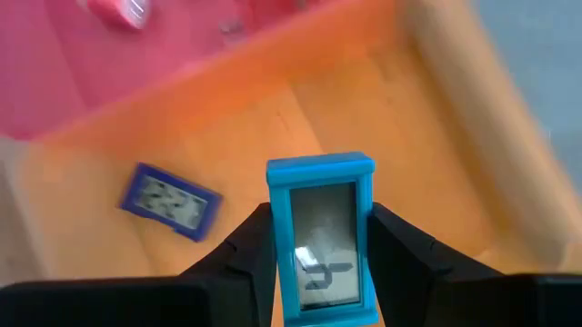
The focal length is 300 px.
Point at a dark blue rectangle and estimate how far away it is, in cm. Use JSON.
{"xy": [171, 202], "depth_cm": 20.3}
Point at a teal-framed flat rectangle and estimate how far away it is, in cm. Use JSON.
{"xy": [320, 238], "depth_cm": 10.1}
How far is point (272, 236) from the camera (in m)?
0.09
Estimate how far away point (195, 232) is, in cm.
20.0
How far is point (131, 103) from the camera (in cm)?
15.9
